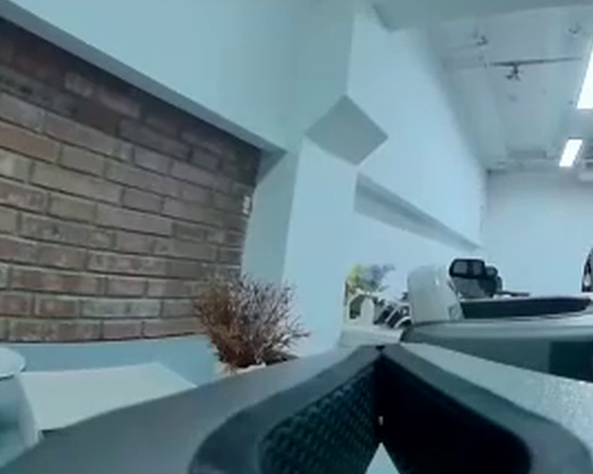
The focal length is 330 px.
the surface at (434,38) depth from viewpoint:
2.4 metres
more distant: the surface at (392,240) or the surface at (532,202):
the surface at (532,202)
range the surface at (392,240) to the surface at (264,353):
2.0 metres
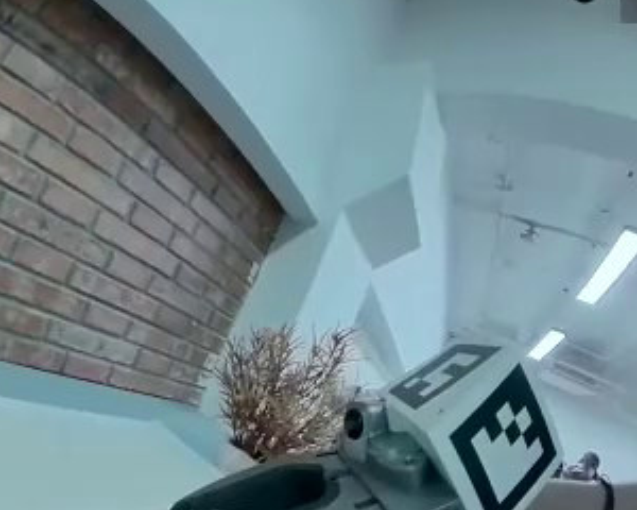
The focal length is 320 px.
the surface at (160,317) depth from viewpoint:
0.7 metres
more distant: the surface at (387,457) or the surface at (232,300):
the surface at (232,300)
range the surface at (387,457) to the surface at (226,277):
0.8 metres
